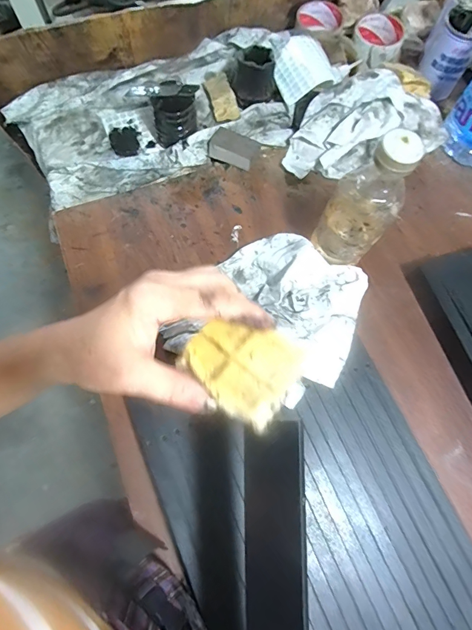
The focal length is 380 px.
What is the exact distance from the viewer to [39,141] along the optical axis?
0.59m

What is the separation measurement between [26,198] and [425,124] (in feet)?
4.83

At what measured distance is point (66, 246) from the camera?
1.699 feet

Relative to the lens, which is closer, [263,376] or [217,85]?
[263,376]

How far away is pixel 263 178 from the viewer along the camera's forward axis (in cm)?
56.6

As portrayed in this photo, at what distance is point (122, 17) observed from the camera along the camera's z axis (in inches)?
21.26

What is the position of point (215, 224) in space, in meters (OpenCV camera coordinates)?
(-0.029, -0.128, 0.540)

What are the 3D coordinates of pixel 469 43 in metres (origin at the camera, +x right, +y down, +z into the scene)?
(0.330, -0.382, 0.539)

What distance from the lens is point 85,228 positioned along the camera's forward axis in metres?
0.53

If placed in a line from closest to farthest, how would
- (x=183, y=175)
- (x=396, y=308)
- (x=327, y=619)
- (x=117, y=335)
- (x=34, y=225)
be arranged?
(x=117, y=335) < (x=327, y=619) < (x=396, y=308) < (x=183, y=175) < (x=34, y=225)

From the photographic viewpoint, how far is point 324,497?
404 mm

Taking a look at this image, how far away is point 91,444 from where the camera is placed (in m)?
1.28

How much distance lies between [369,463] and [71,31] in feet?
2.25

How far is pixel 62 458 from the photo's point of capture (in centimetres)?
126.4

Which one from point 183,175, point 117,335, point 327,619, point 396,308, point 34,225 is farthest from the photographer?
point 34,225

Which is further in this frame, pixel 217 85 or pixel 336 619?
pixel 217 85

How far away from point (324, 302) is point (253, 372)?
261 mm

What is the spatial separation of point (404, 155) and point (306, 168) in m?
0.25

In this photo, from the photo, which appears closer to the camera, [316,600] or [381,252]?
[316,600]

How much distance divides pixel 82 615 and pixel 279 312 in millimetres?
317

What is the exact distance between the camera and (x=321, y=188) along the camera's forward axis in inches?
21.81

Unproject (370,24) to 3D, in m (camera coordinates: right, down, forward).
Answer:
(0.223, -0.483, 0.636)

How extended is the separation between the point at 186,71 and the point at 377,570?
72.0 centimetres
